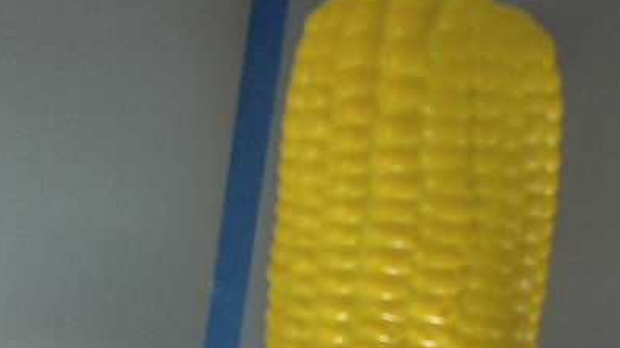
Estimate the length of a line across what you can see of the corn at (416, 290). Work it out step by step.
Actual span ≈ 5.2 cm
Endpoints: (268, 276), (541, 302)
Apparent span = √((541 − 268)² + (302 − 276)²) = 274 px
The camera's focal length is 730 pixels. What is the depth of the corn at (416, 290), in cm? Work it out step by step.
Distance = focal length × actual span / apparent span = 730 × 5.2 / 274 = 13.9 cm
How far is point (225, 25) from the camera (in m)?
0.189
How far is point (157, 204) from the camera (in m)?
0.196
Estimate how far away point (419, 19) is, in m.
0.129
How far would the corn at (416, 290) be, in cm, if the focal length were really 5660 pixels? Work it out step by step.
Distance = focal length × actual span / apparent span = 5660 × 5.2 / 274 = 107.4 cm
